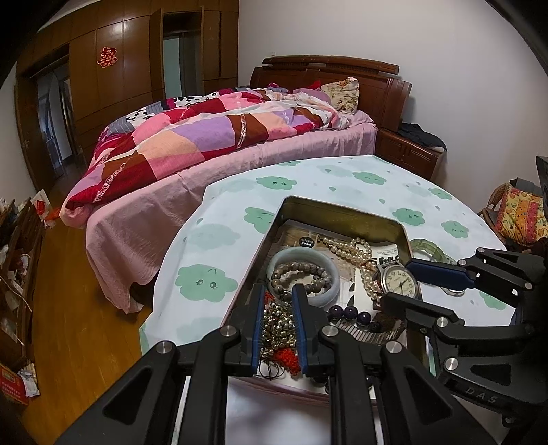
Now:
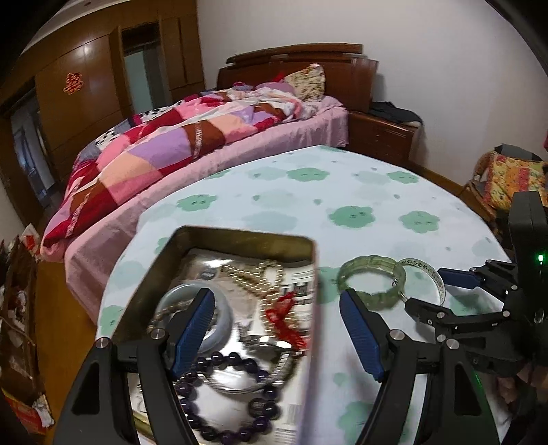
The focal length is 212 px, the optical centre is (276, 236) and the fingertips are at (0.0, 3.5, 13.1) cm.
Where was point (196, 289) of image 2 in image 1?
[305, 253]
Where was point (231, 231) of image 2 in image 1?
[336, 207]
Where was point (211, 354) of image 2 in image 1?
[331, 307]
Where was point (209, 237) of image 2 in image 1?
[308, 211]
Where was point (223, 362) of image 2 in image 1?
[343, 314]
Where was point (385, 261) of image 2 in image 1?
[430, 244]
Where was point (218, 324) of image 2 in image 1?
[334, 283]
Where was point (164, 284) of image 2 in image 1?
[269, 247]
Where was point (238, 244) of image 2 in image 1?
[333, 221]
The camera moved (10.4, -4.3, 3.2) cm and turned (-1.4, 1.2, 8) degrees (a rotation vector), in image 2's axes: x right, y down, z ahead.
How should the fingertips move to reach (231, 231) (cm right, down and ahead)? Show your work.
In image 1: (336, 207)
Lens distortion: small
With the camera's turn undone = (336, 207) rotated by (1.4, -1.2, -8) degrees = (327, 194)
Disparity in x = 327 - 231 = 96 px
Pixels from centre = 327 - 276 = 51 px
Depth = (focal length * move right - pixels from centre * move ahead) / disparity = (212 * 10.4 - 51 * 3.2) / 96 = (2204.8 - 163.2) / 96 = 2041.6 / 96 = 21.3 cm
Right of the camera = (x - centre x) * depth / focal length = (231 - 276) * 21.3 / 212 = -4.5 cm
Down from the camera = (y - centre y) * depth / focal length = (231 - 236) * 21.3 / 212 = -0.5 cm
From the fingertips = (right, down, depth) - fingertips = (-4.5, -0.5, 21.3) - (0.0, 3.5, 13.1) = (-4.5, -4.0, 8.2) cm
Between the fingers? no
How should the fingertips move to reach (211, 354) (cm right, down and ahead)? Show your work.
In image 1: (331, 307)
Lens distortion: too large to triangulate
Estimated depth ~ 14.6 cm
Right of the camera ~ -5.3 cm
Down from the camera ~ 9.6 cm
From the fingertips = (right, down, depth) - fingertips = (-5.3, 9.6, 14.6) - (0.0, 3.5, 13.1) = (-5.3, 6.1, 1.5) cm
Between the fingers? no
